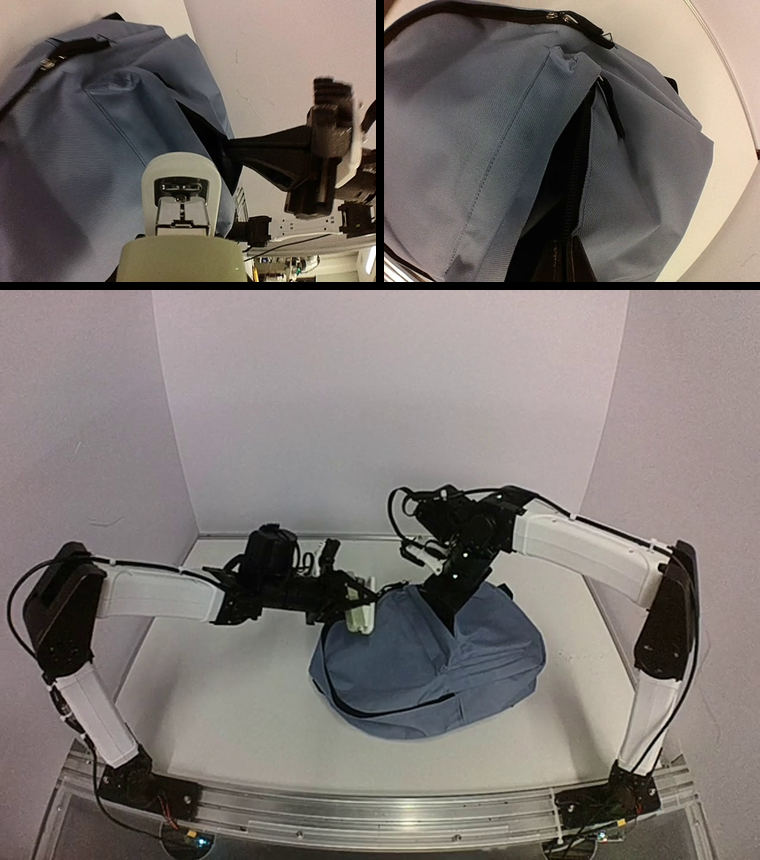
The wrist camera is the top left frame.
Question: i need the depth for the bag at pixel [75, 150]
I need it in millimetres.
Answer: 147 millimetres

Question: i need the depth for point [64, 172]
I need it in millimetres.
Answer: 139 millimetres

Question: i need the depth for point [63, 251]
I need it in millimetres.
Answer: 123 millimetres

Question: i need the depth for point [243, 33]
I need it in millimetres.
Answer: 590 millimetres

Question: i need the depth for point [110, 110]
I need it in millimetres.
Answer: 170 millimetres

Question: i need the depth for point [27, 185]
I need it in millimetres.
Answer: 122 millimetres

